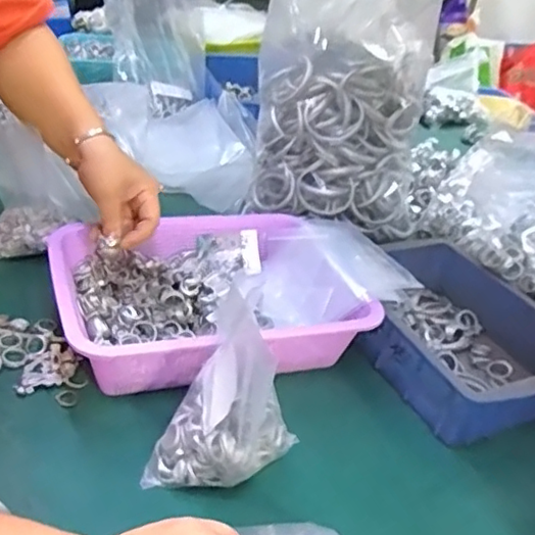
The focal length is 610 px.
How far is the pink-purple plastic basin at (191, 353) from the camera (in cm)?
64.3
